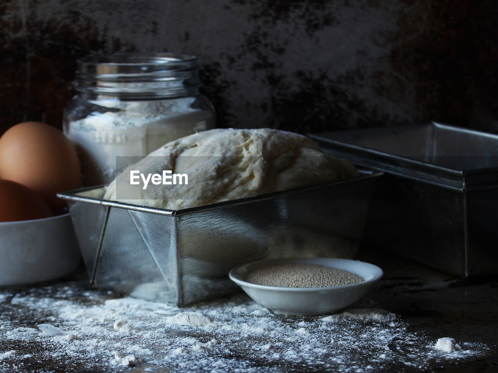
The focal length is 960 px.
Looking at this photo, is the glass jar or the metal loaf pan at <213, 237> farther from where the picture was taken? It's the glass jar.
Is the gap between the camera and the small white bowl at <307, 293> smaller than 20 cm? no
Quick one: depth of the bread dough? 54.8 cm from the camera.
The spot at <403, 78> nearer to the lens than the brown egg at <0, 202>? no
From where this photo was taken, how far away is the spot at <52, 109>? 69.4 cm, roughly.
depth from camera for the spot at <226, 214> 52.4 cm, roughly.
